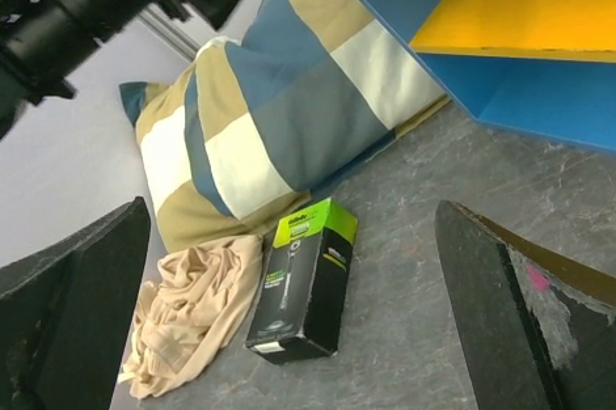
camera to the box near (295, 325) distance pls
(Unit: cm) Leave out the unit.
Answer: 54.3
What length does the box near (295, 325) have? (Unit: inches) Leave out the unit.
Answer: 7.7
